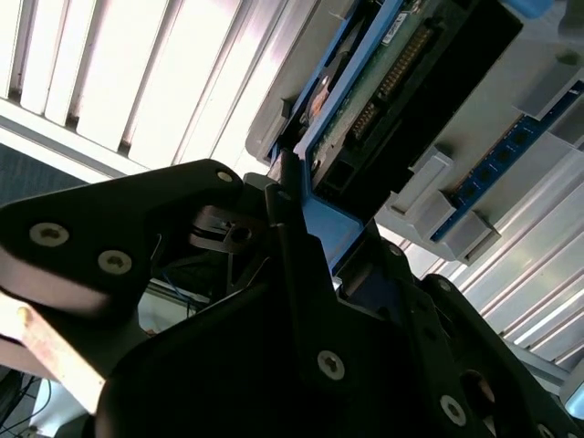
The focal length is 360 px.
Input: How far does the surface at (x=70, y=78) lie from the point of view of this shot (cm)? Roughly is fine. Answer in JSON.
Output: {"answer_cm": 25}
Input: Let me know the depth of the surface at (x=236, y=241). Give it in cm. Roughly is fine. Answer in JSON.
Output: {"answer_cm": 11}
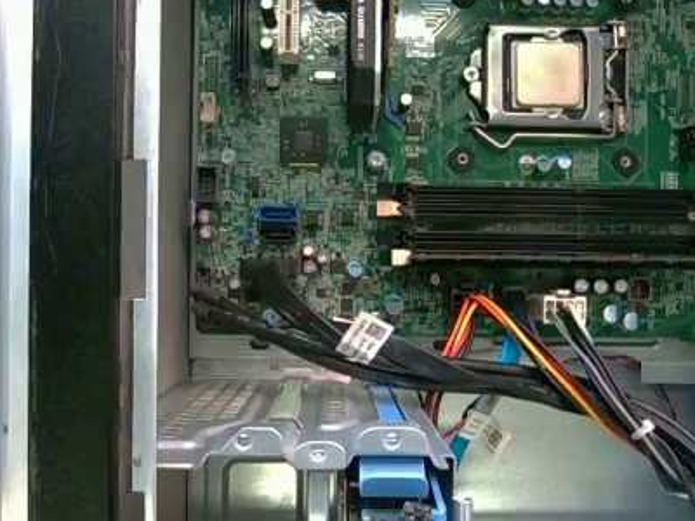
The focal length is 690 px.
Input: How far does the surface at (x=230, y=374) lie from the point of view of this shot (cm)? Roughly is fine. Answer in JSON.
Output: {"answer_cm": 32}
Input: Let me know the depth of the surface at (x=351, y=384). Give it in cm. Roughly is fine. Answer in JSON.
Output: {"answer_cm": 28}
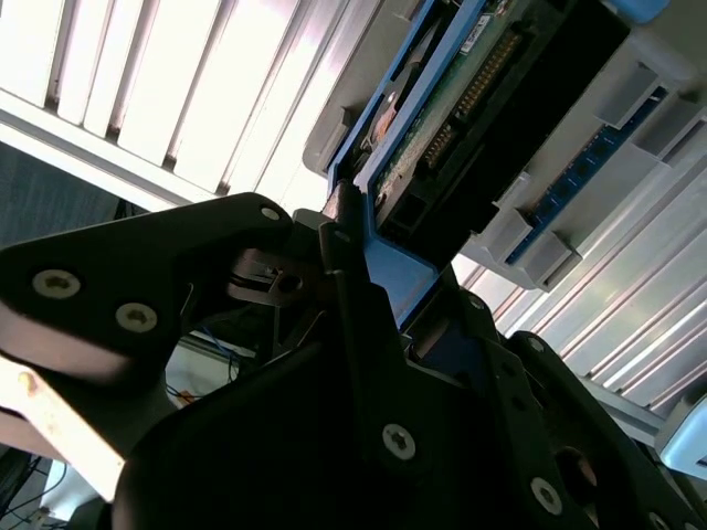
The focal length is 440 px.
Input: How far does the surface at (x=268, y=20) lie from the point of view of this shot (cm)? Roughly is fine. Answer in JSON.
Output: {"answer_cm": 25}
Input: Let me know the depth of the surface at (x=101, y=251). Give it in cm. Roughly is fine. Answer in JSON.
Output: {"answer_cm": 8}
